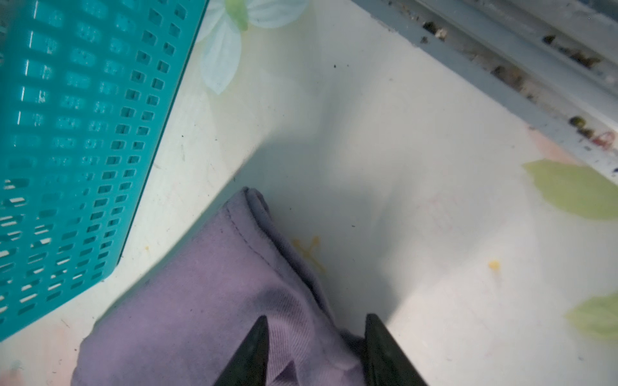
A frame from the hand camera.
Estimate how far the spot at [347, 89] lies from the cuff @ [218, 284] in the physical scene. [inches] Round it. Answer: ~5 in.
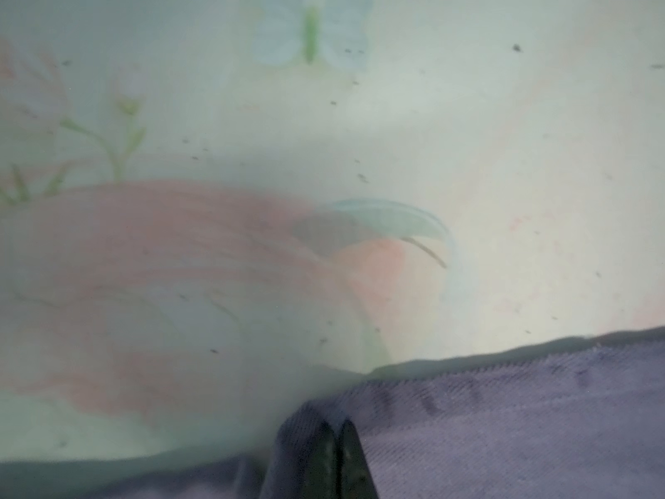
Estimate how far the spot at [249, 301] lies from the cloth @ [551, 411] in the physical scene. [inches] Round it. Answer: ~4 in.
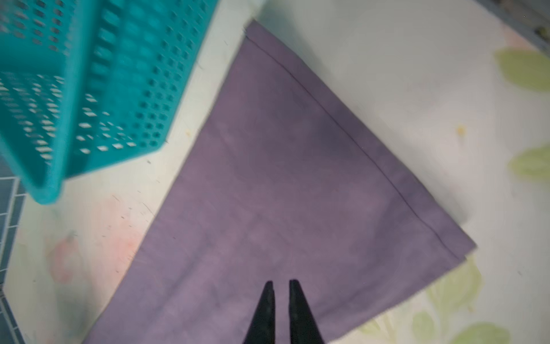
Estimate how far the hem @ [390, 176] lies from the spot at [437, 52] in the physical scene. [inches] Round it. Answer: ~3 in.
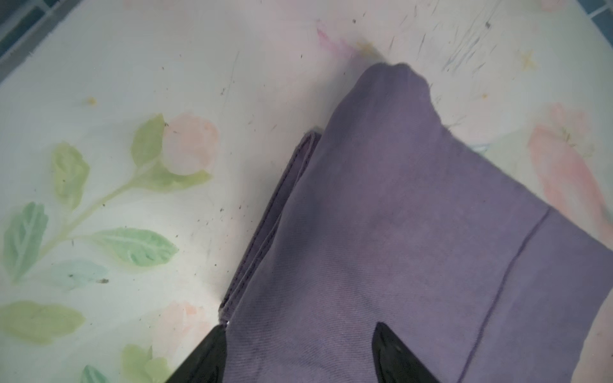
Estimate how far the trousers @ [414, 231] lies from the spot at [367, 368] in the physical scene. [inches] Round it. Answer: ~4 in.
